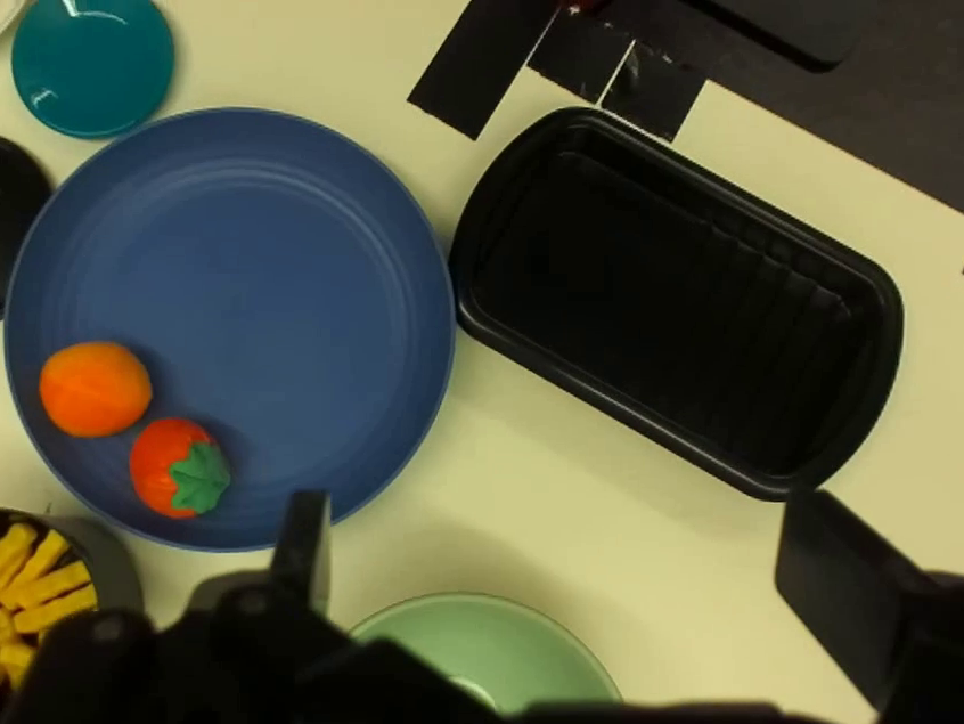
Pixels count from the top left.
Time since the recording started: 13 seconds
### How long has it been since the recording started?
It has been 13 seconds since the recording started.

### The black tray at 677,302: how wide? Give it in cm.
15.5

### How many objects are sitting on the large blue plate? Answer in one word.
Two

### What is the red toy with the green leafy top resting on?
It is resting on the blue plate.

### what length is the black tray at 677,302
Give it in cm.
26.1

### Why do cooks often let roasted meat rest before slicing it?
Resting lets the juices settle so that less runs out when the meat is cut.

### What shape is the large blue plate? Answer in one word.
Round

